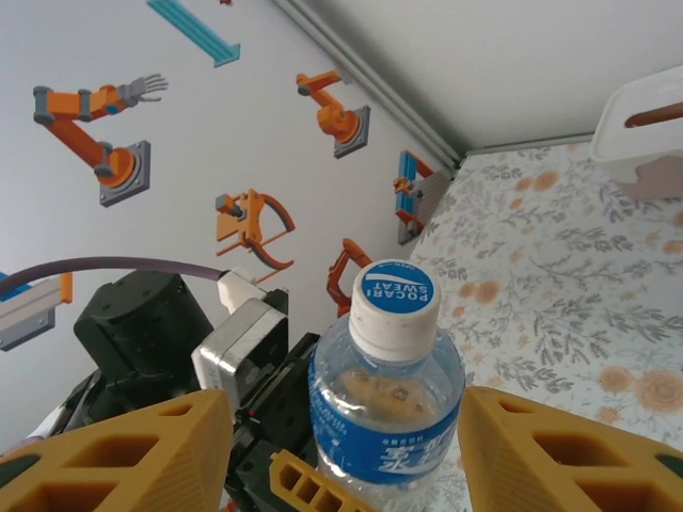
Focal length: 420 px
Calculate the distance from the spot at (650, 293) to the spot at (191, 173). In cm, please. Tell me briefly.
The estimated distance from the spot at (191, 173) to the spot at (650, 293) is 67.7 cm.
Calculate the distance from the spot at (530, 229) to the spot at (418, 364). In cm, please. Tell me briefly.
The estimated distance from the spot at (418, 364) to the spot at (530, 229) is 55.3 cm.
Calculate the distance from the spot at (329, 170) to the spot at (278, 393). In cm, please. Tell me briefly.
The estimated distance from the spot at (278, 393) to the spot at (329, 170) is 63.4 cm.
